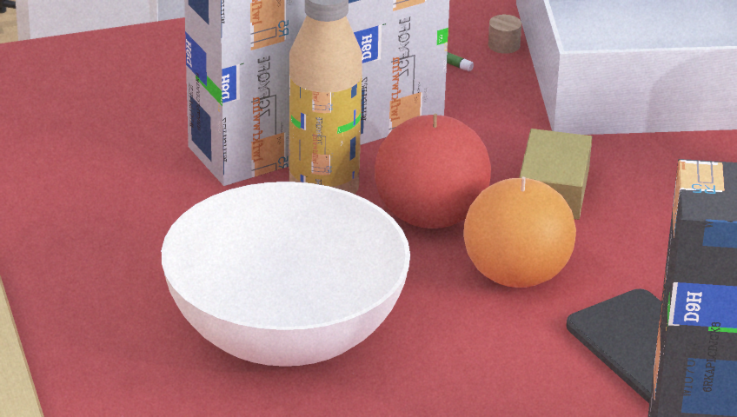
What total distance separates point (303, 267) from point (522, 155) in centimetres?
22.5

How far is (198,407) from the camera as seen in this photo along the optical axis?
1.507m

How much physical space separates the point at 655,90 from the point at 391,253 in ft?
0.967

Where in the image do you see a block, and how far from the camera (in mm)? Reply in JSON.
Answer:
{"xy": [559, 163], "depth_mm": 1687}

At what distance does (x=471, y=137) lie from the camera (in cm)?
164.3

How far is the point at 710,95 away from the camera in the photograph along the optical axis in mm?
1762

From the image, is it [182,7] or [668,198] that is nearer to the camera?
[668,198]

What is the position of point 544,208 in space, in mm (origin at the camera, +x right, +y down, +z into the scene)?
(117, 0, 1580)

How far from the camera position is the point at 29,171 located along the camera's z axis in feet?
5.633

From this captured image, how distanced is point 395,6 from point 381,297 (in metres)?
0.244

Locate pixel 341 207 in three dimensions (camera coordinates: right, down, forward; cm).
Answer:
(-1.8, -0.1, 159.9)

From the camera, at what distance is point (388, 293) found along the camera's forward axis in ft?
4.938

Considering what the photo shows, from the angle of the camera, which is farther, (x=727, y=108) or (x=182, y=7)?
(x=182, y=7)

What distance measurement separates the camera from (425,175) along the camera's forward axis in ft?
5.323

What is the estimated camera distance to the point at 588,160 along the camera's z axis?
5.617 feet

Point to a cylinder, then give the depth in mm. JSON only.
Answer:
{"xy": [504, 34], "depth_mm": 1854}

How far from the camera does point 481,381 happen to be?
153.4 centimetres

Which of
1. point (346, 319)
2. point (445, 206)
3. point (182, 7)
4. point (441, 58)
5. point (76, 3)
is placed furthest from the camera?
point (182, 7)

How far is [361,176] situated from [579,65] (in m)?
0.179
